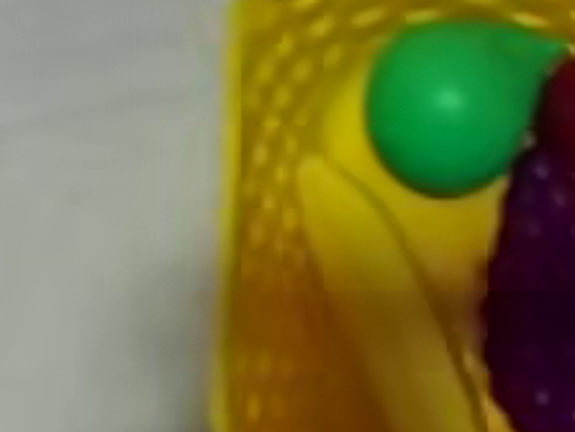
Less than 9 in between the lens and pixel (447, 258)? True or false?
false
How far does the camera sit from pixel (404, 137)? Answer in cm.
36.0 cm
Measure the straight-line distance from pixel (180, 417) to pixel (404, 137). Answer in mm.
141 mm
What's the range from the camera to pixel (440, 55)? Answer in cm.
35.1 cm
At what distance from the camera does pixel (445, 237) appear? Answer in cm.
39.4 cm
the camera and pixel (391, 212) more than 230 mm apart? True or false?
true
